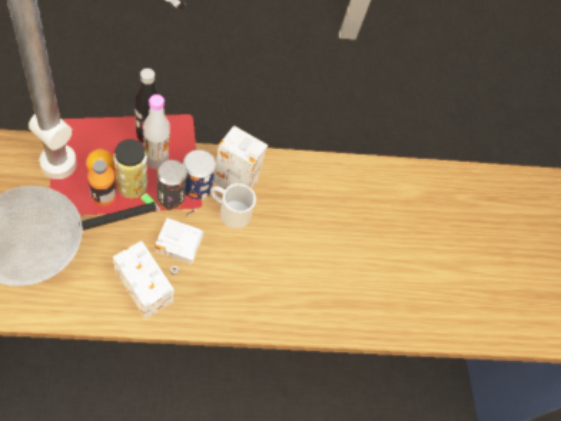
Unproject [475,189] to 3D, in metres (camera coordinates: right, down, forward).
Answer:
(0.490, -0.055, 1.622)

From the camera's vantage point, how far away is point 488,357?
4.661 feet

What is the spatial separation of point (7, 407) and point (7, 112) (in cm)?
119.2

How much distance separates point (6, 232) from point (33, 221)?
0.206 ft

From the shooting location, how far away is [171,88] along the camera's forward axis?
8.817 feet

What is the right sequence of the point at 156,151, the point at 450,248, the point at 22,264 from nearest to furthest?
the point at 22,264, the point at 156,151, the point at 450,248

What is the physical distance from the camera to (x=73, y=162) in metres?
1.420

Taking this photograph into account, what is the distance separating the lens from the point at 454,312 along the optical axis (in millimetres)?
1446

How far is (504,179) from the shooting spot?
5.422ft

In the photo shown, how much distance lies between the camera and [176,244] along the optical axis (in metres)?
1.372

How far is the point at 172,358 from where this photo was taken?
2.132m

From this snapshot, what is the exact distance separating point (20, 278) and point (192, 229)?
1.261 ft

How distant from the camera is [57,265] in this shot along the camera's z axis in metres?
1.324

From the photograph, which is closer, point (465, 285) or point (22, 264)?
point (22, 264)

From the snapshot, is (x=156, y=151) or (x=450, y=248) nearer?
(x=156, y=151)

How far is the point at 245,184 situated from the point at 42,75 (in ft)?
1.689

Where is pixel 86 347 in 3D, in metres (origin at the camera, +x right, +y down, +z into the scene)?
(-0.660, 0.465, 2.096)
